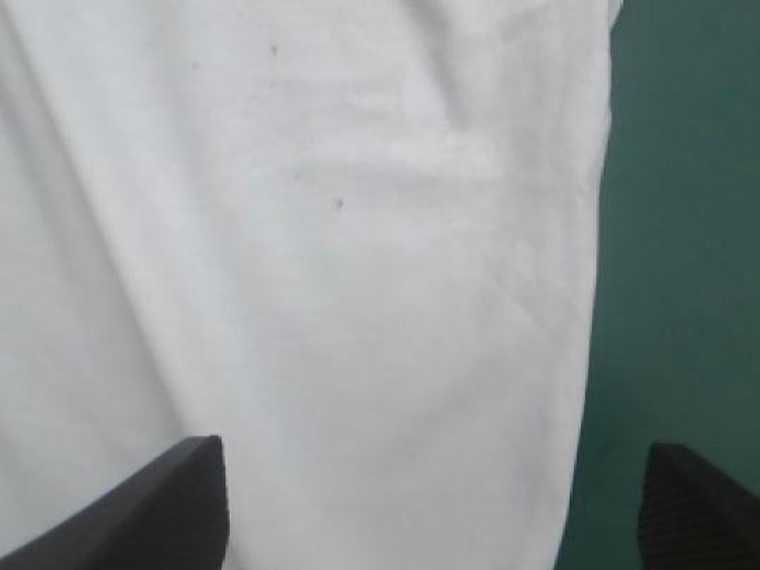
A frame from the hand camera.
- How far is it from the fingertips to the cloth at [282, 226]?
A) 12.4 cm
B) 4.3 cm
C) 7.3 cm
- A) 12.4 cm
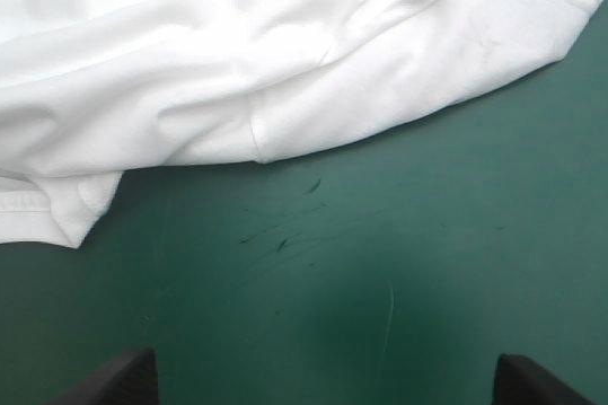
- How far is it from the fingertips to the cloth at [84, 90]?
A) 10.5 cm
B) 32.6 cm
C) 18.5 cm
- C) 18.5 cm
